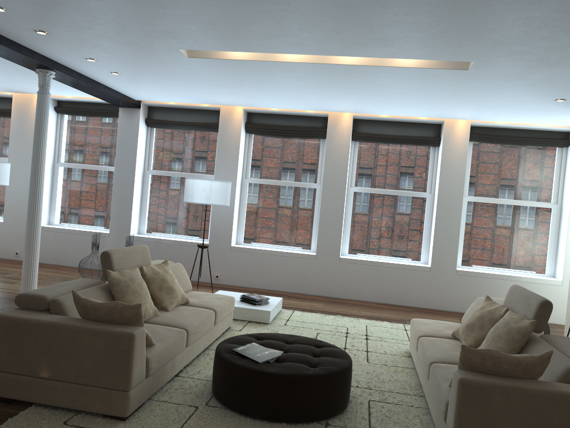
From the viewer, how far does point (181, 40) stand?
490cm

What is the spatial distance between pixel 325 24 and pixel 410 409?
3138 mm

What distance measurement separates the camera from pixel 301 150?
8.55 m

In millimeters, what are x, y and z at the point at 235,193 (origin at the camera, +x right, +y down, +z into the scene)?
(-843, -353, 8356)

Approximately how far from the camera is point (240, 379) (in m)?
3.35

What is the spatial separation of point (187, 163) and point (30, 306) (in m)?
5.67

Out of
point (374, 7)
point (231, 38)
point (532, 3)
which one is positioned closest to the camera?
point (532, 3)

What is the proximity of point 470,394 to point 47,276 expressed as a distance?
22.7 feet

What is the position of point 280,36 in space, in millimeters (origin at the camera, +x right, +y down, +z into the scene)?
(-38, -1624, 4522)

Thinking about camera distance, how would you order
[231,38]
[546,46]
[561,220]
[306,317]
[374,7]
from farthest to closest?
[561,220]
[306,317]
[231,38]
[546,46]
[374,7]

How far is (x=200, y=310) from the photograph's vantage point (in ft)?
15.5

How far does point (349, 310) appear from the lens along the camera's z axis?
7.26m

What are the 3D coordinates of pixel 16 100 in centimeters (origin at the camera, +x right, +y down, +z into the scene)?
(-488, -207, 897)

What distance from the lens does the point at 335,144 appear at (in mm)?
8081

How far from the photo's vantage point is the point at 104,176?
29.8 ft

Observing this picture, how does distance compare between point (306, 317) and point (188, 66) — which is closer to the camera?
point (188, 66)

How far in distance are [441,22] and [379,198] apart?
4632 millimetres

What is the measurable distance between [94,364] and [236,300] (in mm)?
3238

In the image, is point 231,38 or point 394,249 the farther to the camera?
point 394,249

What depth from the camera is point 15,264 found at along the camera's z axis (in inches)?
338

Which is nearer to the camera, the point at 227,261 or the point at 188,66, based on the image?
the point at 188,66

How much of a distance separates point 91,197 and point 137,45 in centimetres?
465

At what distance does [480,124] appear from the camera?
783cm
